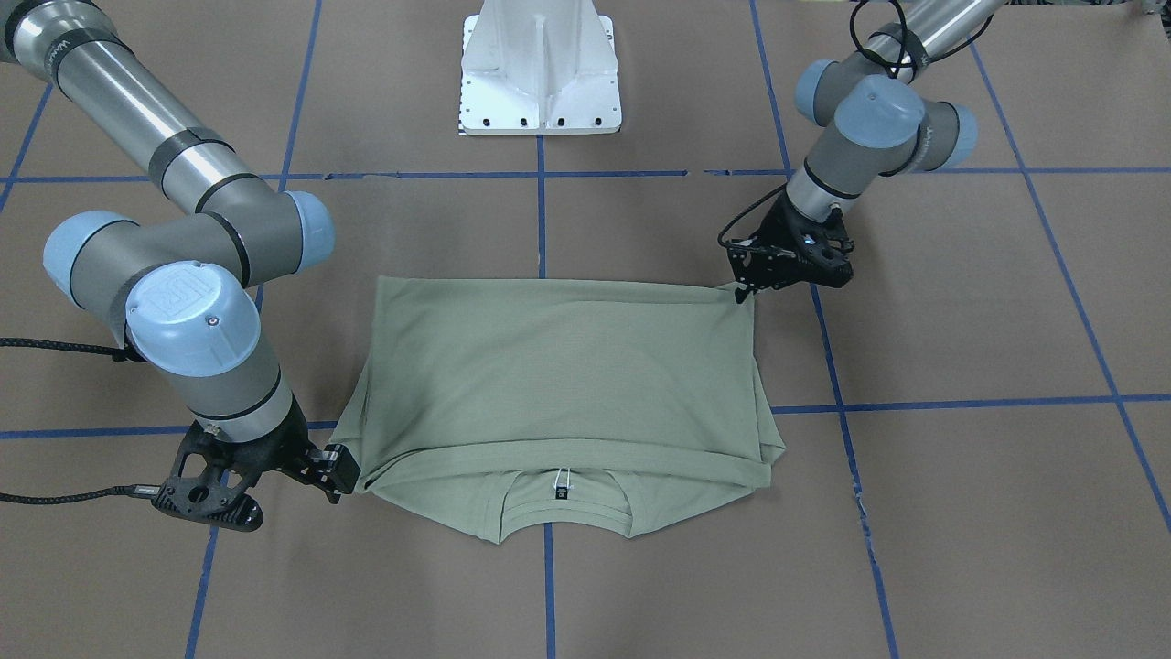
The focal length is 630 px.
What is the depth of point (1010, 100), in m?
1.12
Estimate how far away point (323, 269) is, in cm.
91.5
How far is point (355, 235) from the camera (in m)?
0.94
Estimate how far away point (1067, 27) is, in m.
1.20
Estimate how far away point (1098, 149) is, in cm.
107.5
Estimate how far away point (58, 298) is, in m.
0.88
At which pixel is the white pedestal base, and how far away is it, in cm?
(529, 66), 97.6 cm
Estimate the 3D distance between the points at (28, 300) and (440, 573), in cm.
69.4
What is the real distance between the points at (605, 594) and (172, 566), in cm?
50.8
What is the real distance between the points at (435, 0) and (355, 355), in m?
0.69
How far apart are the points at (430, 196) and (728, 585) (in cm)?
69.2
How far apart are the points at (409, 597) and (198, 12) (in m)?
1.07
